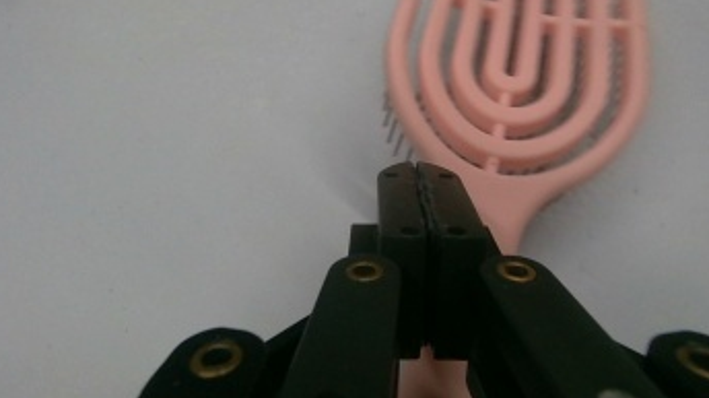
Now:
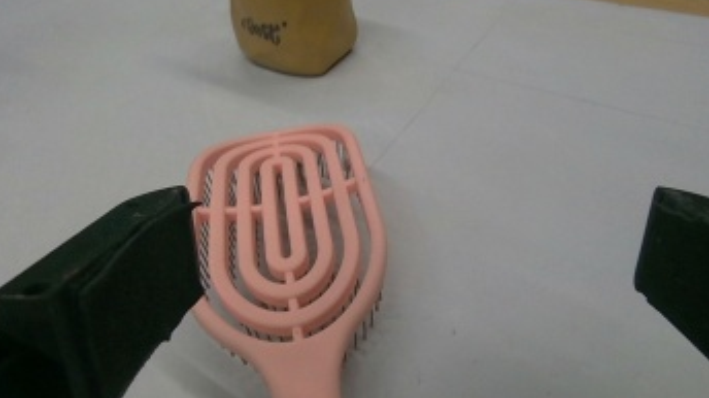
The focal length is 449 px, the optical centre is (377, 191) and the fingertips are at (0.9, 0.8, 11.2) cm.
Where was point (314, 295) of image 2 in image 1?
[528, 133]
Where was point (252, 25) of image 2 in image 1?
out of view
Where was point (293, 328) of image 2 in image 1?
[490, 157]
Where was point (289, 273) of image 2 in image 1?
[506, 94]
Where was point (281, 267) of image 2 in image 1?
[499, 83]
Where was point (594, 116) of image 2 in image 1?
out of view
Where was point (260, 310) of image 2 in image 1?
[460, 118]
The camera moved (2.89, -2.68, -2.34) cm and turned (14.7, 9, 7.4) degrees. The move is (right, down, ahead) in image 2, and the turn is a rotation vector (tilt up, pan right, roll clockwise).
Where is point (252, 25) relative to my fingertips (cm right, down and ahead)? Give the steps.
Same point in image 1: out of view, so can't triangulate
Depth ≈ 28.5 cm
Right of the camera = (x − centre x) × depth / focal length = (252 − 377) × 28.5 / 449 = -7.9 cm
Down from the camera = (y − centre y) × depth / focal length = (25 − 191) × 28.5 / 449 = -10.5 cm
Offset = (right, down, depth) − fingertips = (-7.9, -10.5, 28.5) − (0.9, 0.8, 11.2) = (-8.8, -11.3, 17.3) cm
Between the fingers? no
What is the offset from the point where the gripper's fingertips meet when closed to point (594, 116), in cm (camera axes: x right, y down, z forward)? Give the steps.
Same point in image 1: out of view, so can't triangulate
Depth ≈ 25.5 cm
Right of the camera = (x − centre x) × depth / focal length = (594 − 377) × 25.5 / 449 = 12.3 cm
Down from the camera = (y − centre y) × depth / focal length = (116 − 191) × 25.5 / 449 = -4.3 cm
Offset = (right, down, depth) − fingertips = (12.3, -4.3, 25.5) − (0.9, 0.8, 11.2) = (11.4, -5.1, 14.3) cm
Between the fingers? no
